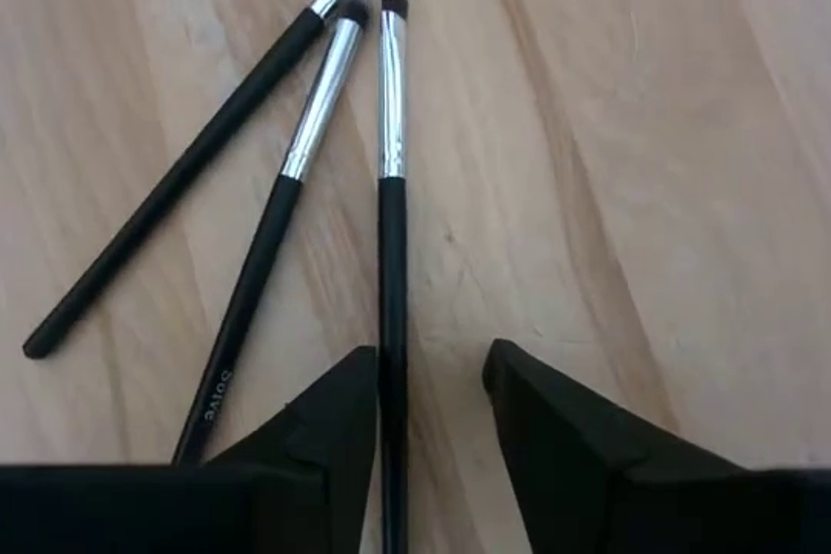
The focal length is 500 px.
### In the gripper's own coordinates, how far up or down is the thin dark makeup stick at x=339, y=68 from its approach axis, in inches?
up by 2.4

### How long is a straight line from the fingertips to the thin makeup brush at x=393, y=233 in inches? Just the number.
1.2

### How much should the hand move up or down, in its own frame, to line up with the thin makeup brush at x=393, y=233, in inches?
up by 1.0

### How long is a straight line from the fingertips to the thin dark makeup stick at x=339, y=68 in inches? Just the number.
2.9

